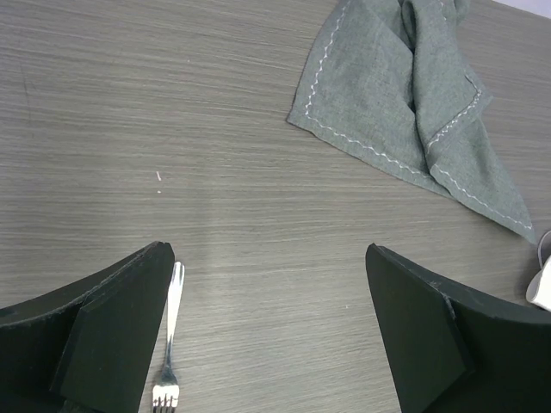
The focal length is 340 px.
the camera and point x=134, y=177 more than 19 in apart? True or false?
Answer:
False.
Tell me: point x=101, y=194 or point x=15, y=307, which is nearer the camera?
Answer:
point x=15, y=307
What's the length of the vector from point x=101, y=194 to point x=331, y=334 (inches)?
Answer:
12.1
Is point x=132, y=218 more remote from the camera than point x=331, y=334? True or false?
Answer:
False.
